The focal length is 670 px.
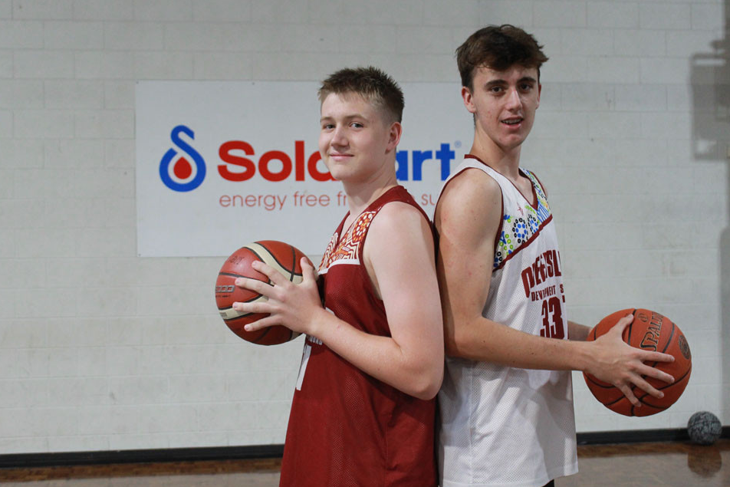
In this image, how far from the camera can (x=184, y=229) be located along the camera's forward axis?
4.24 metres

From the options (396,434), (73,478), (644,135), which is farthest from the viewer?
(644,135)

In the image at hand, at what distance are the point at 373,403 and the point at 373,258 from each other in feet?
0.96

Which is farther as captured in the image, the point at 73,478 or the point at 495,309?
the point at 73,478

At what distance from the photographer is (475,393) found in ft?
4.66

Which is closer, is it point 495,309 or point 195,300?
point 495,309

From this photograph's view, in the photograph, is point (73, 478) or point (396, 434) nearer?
point (396, 434)

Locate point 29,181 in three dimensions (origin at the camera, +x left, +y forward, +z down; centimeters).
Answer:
(207, 415, -38)

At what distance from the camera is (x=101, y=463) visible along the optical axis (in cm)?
414

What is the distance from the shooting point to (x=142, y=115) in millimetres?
4201

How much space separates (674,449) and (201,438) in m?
3.02

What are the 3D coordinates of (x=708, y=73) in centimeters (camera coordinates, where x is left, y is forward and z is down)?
(-235, 461, -116)

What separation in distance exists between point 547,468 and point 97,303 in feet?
11.2

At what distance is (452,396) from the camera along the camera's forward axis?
144 centimetres

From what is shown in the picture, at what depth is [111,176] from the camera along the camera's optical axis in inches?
165

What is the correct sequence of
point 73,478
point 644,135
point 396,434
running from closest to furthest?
1. point 396,434
2. point 73,478
3. point 644,135

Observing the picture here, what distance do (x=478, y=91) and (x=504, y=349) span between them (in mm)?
563

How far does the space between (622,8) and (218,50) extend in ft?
8.84

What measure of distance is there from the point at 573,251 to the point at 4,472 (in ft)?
12.6

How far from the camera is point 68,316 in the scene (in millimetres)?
4156

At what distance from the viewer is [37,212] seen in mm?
4142

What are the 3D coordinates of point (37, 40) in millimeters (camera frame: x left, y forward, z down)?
(2012, 4118, -1247)

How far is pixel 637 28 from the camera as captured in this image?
179 inches
